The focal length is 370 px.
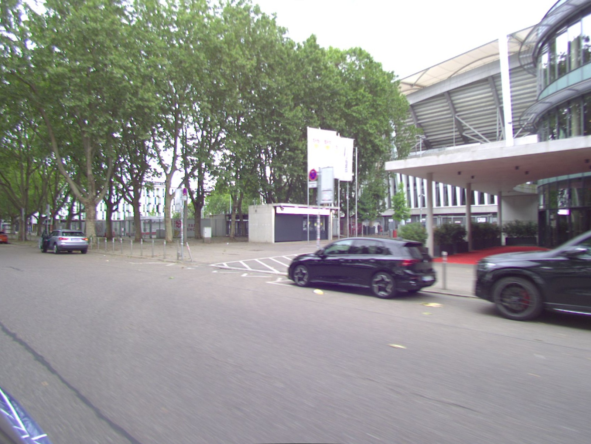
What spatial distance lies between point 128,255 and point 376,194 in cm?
3689

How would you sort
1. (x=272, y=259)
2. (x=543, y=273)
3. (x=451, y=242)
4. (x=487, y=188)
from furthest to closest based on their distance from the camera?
(x=487, y=188) > (x=451, y=242) > (x=272, y=259) > (x=543, y=273)

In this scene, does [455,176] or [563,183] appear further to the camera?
[563,183]

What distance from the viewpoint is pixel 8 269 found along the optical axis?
47.9 ft

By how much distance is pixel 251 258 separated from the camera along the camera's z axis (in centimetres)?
2009

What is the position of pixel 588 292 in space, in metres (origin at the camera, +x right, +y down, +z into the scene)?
(4.71, 1.10, 5.85)

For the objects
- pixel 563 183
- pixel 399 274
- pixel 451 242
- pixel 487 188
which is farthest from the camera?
pixel 487 188

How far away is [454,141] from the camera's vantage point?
76701 millimetres

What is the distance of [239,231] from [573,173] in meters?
43.9

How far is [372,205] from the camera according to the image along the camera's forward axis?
1771 inches

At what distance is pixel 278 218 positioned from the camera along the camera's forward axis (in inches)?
1373

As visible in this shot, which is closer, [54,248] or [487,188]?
[54,248]

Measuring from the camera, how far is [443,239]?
63.5 feet

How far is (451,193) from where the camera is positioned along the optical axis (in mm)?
63146

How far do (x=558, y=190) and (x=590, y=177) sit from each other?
1.63 m

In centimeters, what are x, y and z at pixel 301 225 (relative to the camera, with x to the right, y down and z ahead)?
(56, 29, 3708)

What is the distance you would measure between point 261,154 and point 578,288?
34.3 m

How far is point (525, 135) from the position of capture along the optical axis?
64.7m

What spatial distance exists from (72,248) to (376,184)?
1630 inches

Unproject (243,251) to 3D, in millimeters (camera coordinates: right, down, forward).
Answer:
(-3578, 2016, 25665)

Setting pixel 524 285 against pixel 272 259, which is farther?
pixel 272 259

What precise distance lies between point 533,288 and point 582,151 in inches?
391

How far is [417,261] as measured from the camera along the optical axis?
28.0 ft
